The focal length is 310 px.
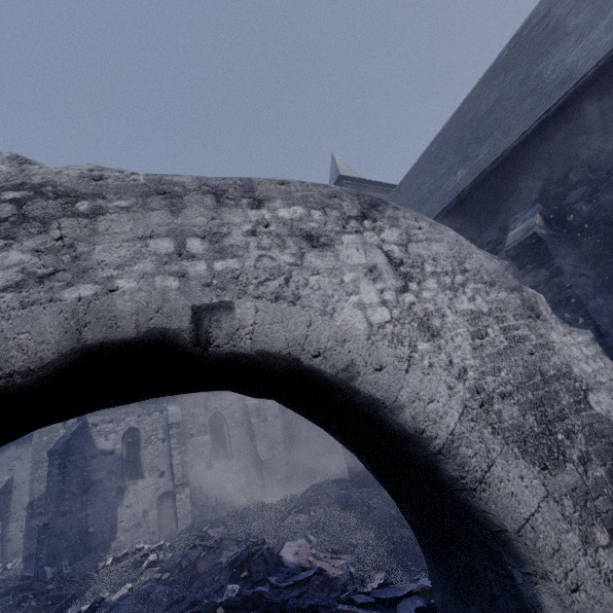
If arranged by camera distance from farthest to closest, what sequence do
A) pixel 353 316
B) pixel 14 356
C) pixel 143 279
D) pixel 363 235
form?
1. pixel 363 235
2. pixel 353 316
3. pixel 143 279
4. pixel 14 356

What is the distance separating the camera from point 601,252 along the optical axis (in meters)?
5.92

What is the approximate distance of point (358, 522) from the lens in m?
7.75

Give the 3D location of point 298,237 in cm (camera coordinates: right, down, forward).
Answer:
(-4, -35, 159)

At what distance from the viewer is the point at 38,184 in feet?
4.38

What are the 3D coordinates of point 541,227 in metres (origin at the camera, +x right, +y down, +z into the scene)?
(4.58, -1.55, 6.08)

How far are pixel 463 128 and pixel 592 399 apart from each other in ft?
40.2

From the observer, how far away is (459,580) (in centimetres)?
153

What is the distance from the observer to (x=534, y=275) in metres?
6.02

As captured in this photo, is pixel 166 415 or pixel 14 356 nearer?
pixel 14 356

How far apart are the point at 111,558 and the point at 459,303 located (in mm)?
14154

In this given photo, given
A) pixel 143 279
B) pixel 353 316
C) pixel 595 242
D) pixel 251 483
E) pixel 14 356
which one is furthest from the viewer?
pixel 251 483

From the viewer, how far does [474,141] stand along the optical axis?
947 centimetres

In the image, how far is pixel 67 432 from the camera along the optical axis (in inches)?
599

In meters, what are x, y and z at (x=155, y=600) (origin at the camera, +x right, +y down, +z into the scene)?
(-3.14, 6.11, 6.45)

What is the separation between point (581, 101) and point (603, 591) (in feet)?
27.0

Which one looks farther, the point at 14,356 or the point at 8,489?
the point at 8,489

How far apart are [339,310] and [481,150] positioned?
9644 mm

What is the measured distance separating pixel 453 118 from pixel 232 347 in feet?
50.5

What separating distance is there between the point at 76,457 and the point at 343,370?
18.8m

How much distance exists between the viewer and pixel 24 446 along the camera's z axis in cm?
1952

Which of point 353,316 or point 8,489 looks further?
point 8,489

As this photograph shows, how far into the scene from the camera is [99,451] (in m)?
15.6
